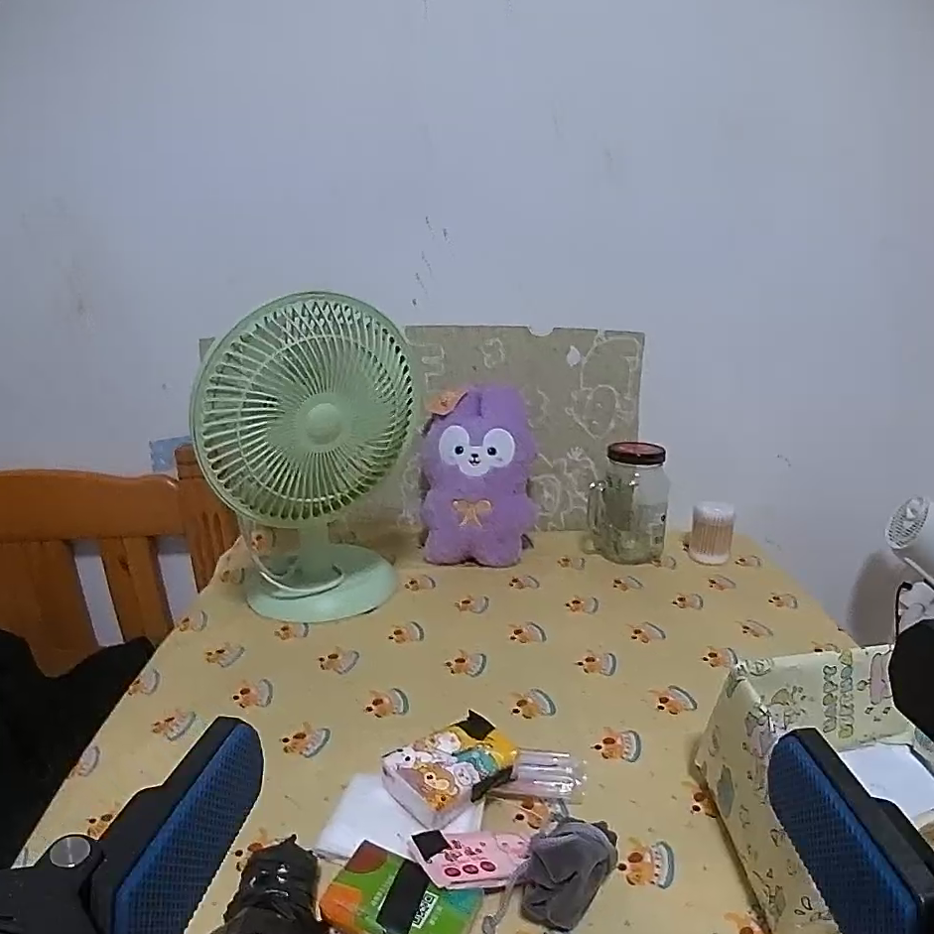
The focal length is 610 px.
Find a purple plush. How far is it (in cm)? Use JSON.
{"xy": [475, 488], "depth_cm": 71.2}
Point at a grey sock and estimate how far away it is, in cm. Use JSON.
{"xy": [569, 872], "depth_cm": 27.8}
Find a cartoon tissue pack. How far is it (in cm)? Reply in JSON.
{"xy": [448, 767], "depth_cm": 34.2}
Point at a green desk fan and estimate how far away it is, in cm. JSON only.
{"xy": [302, 451], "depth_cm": 49.5}
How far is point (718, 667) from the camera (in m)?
0.529
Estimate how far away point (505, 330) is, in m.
0.750
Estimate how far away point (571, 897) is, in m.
0.277
